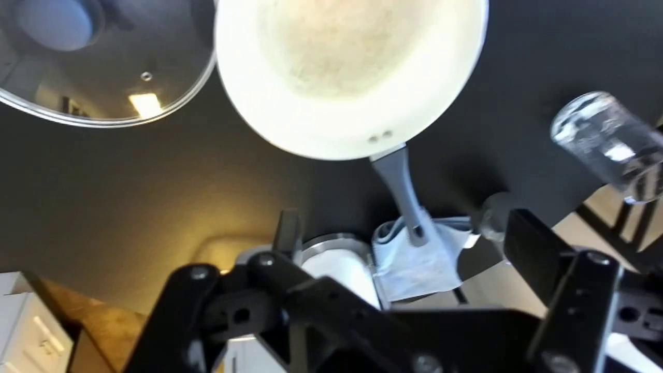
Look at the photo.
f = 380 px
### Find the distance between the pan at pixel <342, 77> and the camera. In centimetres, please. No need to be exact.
45 centimeters

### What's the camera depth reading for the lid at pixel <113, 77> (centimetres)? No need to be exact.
40 centimeters

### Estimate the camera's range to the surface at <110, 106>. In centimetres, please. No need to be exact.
42 centimeters

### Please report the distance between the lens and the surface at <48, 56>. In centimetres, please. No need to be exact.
37 centimeters

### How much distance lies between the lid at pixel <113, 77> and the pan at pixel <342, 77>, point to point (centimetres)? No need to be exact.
25 centimeters

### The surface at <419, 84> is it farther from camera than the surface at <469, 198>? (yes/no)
No

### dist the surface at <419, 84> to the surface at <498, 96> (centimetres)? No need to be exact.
16 centimeters

